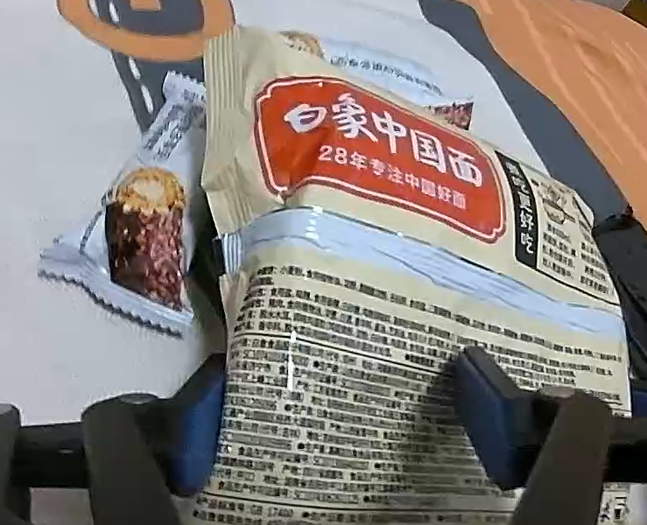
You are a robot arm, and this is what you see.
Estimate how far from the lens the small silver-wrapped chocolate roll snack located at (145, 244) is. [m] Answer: 0.178 metres.
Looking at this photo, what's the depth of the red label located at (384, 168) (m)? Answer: 0.163 metres.
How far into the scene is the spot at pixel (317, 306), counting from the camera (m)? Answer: 0.145 metres.
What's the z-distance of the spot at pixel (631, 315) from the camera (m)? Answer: 0.259 metres.
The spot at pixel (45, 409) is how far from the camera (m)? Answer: 0.166 metres.
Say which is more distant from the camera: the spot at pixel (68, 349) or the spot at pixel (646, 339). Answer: The spot at pixel (646, 339).
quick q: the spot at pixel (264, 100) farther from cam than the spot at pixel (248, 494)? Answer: Yes.
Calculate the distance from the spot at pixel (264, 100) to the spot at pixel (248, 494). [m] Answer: 0.099 metres.
